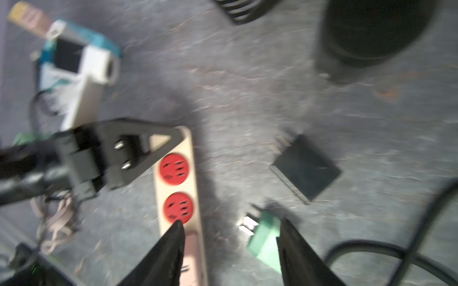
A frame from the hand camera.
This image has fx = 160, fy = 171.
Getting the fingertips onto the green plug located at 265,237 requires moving 4 centimeters right, 8 centimeters down and 5 centimeters forward.
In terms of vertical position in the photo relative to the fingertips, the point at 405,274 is further down.
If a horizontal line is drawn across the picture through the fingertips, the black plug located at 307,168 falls above it.
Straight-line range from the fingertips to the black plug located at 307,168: 10 centimeters.
